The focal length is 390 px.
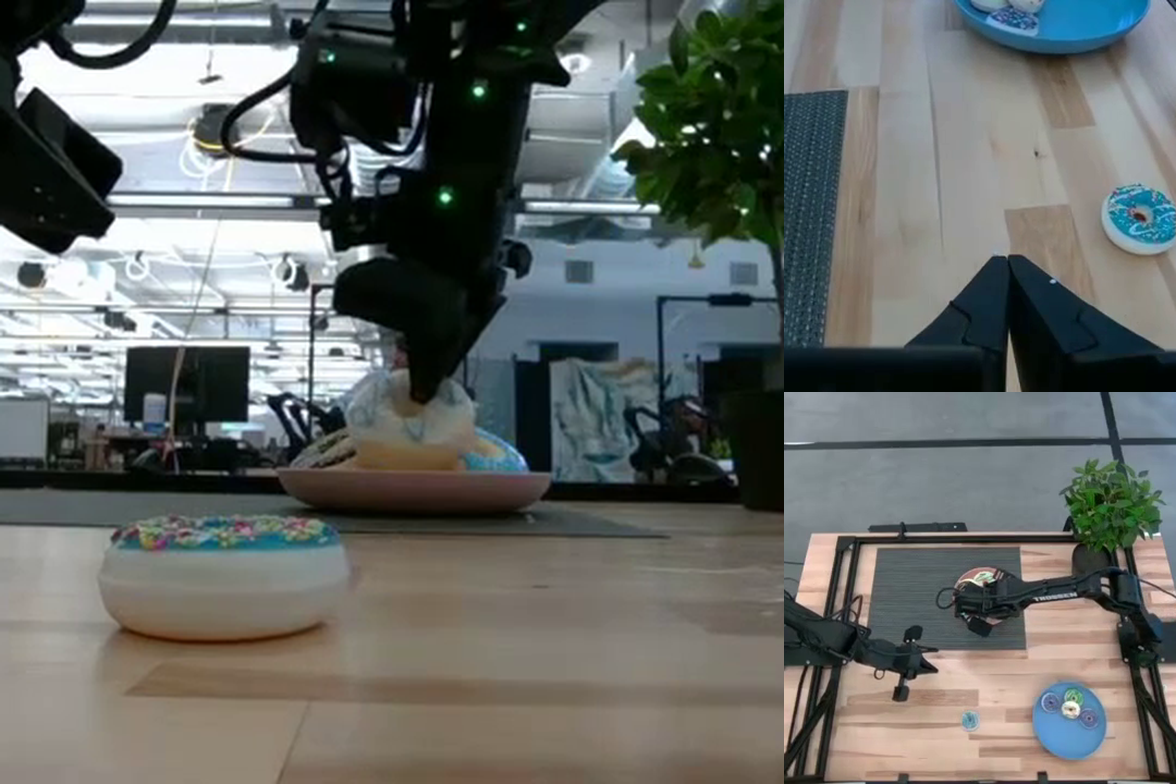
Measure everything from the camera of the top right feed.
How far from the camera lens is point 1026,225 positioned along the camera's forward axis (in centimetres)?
26.2

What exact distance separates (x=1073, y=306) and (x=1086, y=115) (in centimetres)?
28.1

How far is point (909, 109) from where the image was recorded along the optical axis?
0.33m

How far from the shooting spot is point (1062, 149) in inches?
12.03

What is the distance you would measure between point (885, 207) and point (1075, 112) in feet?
0.58

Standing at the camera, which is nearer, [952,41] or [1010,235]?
[1010,235]

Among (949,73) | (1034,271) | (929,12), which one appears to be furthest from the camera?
(929,12)

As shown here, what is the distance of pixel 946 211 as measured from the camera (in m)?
0.27

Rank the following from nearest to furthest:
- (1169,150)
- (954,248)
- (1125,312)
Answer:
(1125,312) → (954,248) → (1169,150)

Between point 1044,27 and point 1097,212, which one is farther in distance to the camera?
point 1044,27

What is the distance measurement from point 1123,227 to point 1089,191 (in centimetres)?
4.5

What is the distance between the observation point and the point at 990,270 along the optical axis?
0.09 metres

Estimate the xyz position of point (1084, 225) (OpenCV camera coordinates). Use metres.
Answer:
(0.070, 0.020, 0.263)

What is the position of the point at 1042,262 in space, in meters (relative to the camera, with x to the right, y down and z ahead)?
(0.039, 0.042, 0.246)

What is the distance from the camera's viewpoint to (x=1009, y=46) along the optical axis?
38.9 cm

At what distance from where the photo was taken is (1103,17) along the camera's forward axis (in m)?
0.41

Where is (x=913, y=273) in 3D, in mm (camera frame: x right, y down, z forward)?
(-41, 48, 239)

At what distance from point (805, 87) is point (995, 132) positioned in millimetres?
176

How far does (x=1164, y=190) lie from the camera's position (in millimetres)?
283

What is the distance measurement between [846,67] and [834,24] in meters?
0.08

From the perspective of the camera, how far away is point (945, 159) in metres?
0.30

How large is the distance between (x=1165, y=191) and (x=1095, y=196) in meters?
0.05

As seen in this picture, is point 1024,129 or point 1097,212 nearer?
point 1097,212
